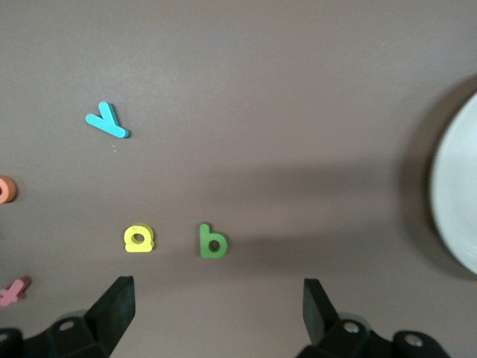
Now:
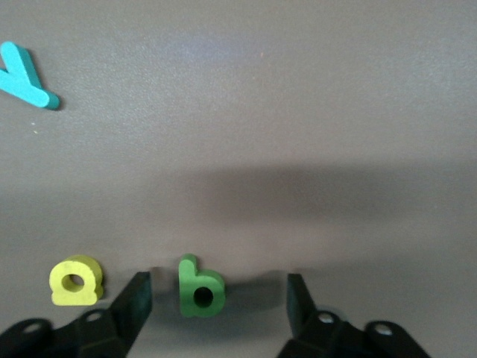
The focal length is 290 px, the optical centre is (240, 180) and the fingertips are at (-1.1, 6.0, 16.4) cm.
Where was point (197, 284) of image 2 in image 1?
[210, 238]
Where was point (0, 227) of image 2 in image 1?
[93, 206]
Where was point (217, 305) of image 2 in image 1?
[223, 250]
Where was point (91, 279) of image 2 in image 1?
[148, 236]
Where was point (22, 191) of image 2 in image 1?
[106, 185]
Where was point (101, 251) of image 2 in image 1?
[153, 220]
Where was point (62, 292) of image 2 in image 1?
[132, 244]
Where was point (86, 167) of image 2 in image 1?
[144, 171]
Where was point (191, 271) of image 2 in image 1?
[207, 230]
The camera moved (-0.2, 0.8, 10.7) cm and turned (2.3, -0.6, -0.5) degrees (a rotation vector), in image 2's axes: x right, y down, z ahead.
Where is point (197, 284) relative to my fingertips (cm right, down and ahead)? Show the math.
Same point in image 1: (210, 238)
Lens distortion: small
With the camera's turn undone = (210, 238) rotated by (-2.3, 0.6, 0.5) degrees = (212, 250)
Shift in y = 250 - 284 = -34 px
Pixels from centre = 250 - 180 = 70 px
Depth = (focal length * move down - pixels from centre * move ahead) / shift = (290 * 0.8 - 70 * 10.7) / (-34) = (232 - 749) / (-34) = -517 / (-34) = 15.2 cm
Right of the camera = (x - centre x) * depth / focal length = (197 - 240) * 15.2 / 290 = -2.3 cm
Down from the camera = (y - centre y) * depth / focal length = (284 - 180) * 15.2 / 290 = 5.5 cm
From the fingertips = (right, down, depth) - fingertips = (-2.3, 5.5, 15.2) - (-1.1, 6.0, 16.4) = (-1.2, -0.5, -1.2) cm
Would the fingertips close on that exact spot? yes
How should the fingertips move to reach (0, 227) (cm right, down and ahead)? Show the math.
Same point in image 1: (93, 206)
Lens distortion: small
With the camera's turn undone = (93, 206) rotated by (-2.3, 0.6, 0.5) degrees = (96, 216)
Shift in x = 96 - 0 = 96 px
Pixels from centre = 96 - 240 = -144 px
Depth = (focal length * move right - pixels from centre * move ahead) / shift = (290 * (-0.2) - (-144) * 10.7) / 96 = (-58 - (-1540.8)) / 96 = 1482.8 / 96 = 15.4 cm
Right of the camera ≈ -12.9 cm
Down from the camera ≈ 2.5 cm
From the fingertips = (right, down, depth) - fingertips = (-12.9, 2.5, 15.4) - (-1.1, 6.0, 16.4) = (-11.8, -3.5, -1.0) cm
Would the fingertips close on that exact spot? no
